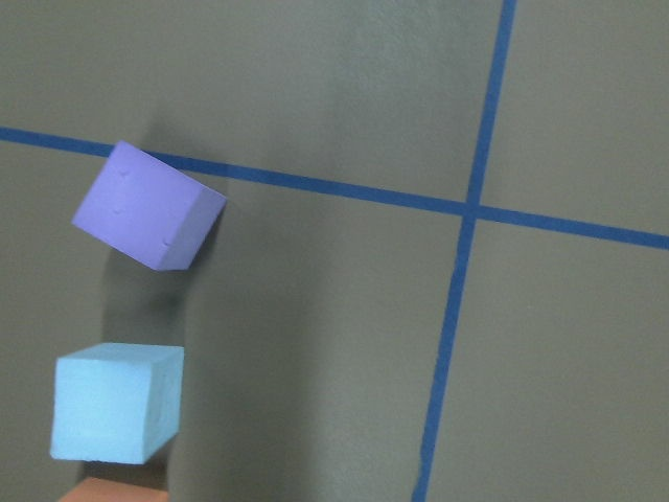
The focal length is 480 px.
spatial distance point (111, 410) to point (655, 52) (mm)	449
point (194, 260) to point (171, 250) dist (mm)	51
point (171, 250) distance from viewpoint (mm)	305
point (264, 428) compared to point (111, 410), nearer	point (111, 410)
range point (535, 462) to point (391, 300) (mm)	156
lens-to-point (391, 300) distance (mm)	352
